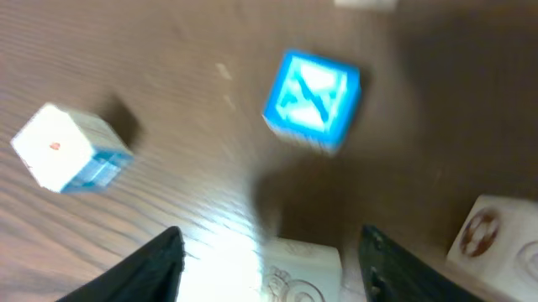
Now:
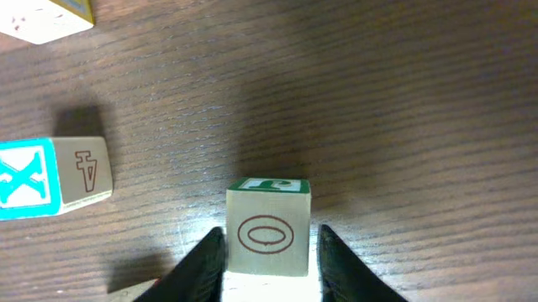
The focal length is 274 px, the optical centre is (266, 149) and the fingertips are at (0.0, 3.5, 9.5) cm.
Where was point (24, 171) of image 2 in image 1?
[318, 91]
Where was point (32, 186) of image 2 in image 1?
[319, 111]
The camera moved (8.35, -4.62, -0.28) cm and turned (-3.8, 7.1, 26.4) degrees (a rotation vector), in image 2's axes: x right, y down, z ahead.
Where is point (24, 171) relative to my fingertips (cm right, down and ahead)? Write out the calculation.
Match in image 1: (318, 91)
Lens distortion: small
Without the rotation = (318, 91) rotated by (3.8, -7.1, -26.4) degrees = (250, 63)
Parallax in x = 250 - 24 = 226 px
Pixels from centre = 250 - 266 = -16 px
Depth = (focal length * move right - pixels from centre * move ahead) / parallax = (274 * 8.35 - (-16) * (-0.28)) / 226 = (2287.9 - 4.48) / 226 = 2283.42 / 226 = 10.1 cm
Right of the camera = (x - centre x) * depth / focal length = (24 - 266) * 10.1 / 274 = -8.9 cm
Down from the camera = (y - centre y) * depth / focal length = (171 - 149) * 10.1 / 274 = 0.8 cm
From the fingertips = (right, down, depth) - fingertips = (-8.9, 0.8, 10.1) - (0.0, 3.5, 9.5) = (-8.9, -2.7, 0.6) cm
Between the fingers? no
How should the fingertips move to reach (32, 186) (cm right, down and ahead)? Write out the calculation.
Match in image 1: (319, 111)
Lens distortion: small
Without the rotation = (319, 111) rotated by (3.8, -7.1, -26.4) degrees = (260, 81)
Parallax in x = 260 - 32 = 228 px
Pixels from centre = 260 - 266 = -6 px
Depth = (focal length * move right - pixels from centre * move ahead) / parallax = (274 * 8.35 - (-6) * (-0.28)) / 228 = (2287.9 - 1.68) / 228 = 2286.22 / 228 = 10.0 cm
Right of the camera: about -8.7 cm
Down from the camera: about 1.4 cm
From the fingertips = (right, down, depth) - fingertips = (-8.7, 1.4, 10.0) - (0.0, 3.5, 9.5) = (-8.7, -2.1, 0.5) cm
Between the fingers? no
